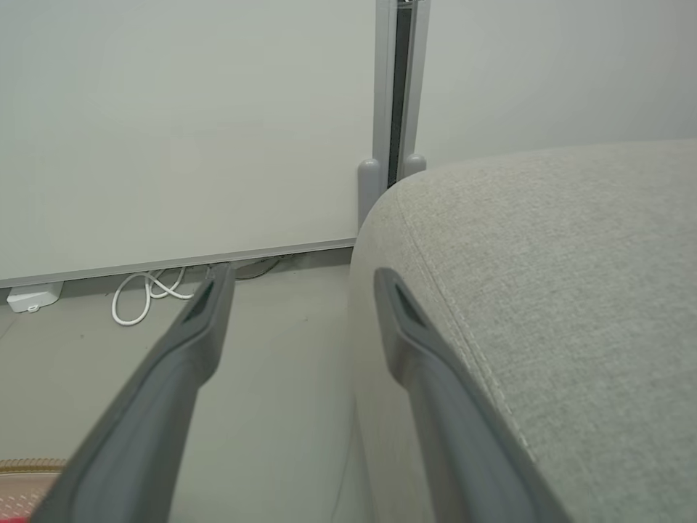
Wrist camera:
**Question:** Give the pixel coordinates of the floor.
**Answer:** (281, 406)

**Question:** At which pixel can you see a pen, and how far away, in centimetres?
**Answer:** Not in this picture

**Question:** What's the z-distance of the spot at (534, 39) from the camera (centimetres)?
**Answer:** 55.4

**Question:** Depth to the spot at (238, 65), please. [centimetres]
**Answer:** 49.8

